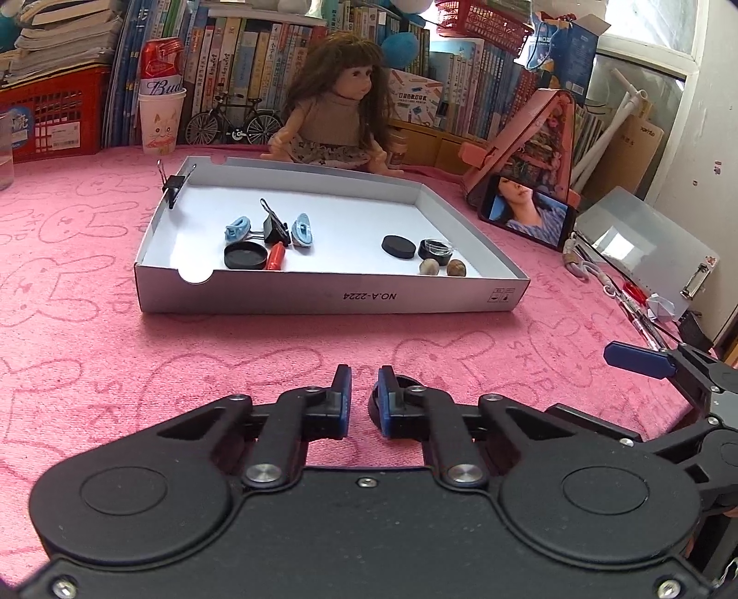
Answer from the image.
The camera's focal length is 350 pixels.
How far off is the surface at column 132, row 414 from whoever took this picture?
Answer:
13.0 cm
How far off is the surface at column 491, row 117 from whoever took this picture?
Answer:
68.8 cm
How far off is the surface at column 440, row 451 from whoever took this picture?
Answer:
6.8 cm
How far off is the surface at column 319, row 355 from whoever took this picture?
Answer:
19.9 cm
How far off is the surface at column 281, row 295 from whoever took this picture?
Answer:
20.6 cm
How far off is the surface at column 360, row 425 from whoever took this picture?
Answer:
16.7 cm
